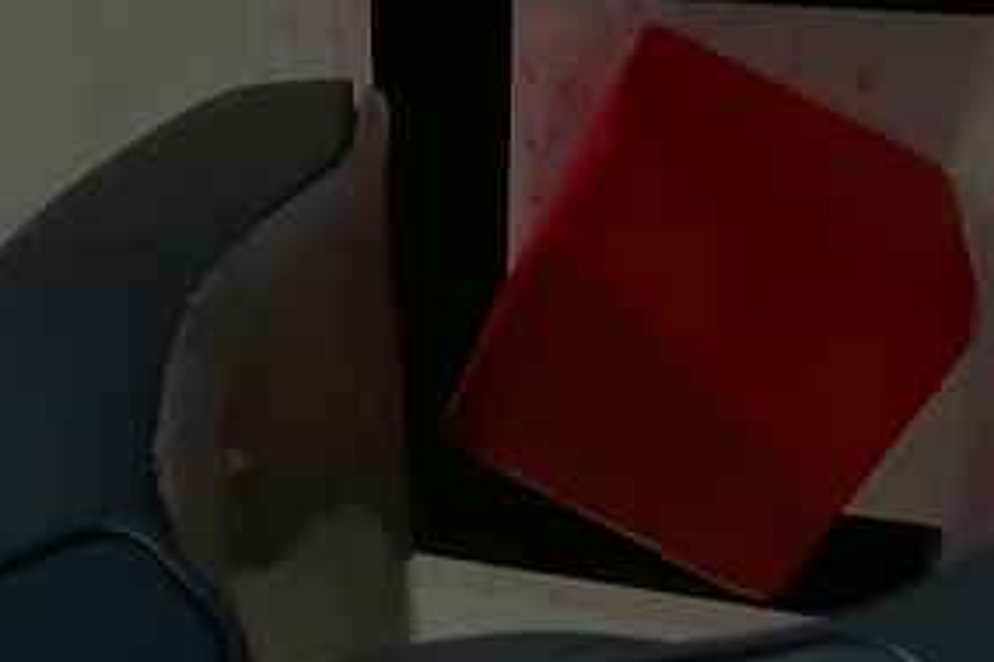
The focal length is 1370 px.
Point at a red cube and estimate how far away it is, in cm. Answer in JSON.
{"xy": [736, 309], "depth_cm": 13.1}
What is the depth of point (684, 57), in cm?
15.9
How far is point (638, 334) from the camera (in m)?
0.13
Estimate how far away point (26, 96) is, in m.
0.20
